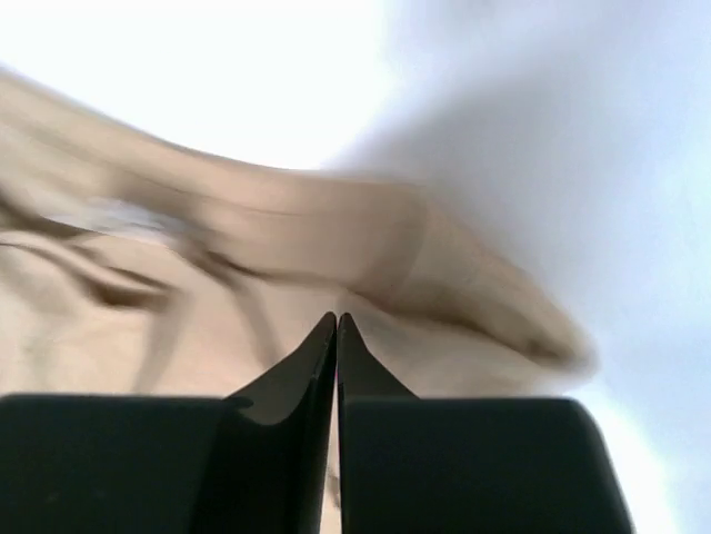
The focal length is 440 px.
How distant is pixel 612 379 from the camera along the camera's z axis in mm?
167

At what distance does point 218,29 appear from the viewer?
4.67 inches

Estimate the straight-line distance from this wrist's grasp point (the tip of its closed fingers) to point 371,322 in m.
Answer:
0.018

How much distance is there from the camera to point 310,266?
155 millimetres

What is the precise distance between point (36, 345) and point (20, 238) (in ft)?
0.204

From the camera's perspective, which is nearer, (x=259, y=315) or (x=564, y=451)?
(x=564, y=451)

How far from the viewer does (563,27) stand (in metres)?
0.105

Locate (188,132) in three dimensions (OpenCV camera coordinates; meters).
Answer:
(-0.053, -0.045, 0.138)

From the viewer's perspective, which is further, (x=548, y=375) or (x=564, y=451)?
(x=548, y=375)

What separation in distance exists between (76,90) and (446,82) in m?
0.114

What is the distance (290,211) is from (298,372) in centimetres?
6.8

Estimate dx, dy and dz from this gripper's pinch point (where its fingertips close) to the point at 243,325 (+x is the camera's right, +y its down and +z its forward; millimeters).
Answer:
(-38, 4, 24)

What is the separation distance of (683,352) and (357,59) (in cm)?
14.9

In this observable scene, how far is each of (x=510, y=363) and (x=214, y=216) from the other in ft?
0.390

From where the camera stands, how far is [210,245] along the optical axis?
0.157m

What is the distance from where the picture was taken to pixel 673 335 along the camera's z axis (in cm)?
15.0

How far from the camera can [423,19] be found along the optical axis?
0.109 meters

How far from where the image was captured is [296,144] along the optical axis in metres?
0.134

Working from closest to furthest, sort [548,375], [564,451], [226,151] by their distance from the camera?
[564,451]
[226,151]
[548,375]

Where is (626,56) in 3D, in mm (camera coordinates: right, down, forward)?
(67, -54, 106)

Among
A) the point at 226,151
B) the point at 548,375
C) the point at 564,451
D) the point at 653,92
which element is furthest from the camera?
the point at 548,375

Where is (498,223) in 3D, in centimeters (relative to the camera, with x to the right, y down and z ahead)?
(4.5, -1.6, 13.8)

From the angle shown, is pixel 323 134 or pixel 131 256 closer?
pixel 323 134

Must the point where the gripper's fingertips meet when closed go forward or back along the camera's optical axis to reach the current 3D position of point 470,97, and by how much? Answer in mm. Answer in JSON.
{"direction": "back", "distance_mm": 31}

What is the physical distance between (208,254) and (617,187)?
136 millimetres

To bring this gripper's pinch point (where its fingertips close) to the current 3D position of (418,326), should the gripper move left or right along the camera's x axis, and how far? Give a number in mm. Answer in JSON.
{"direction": "right", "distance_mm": 29}

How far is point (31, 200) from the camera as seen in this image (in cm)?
16.0
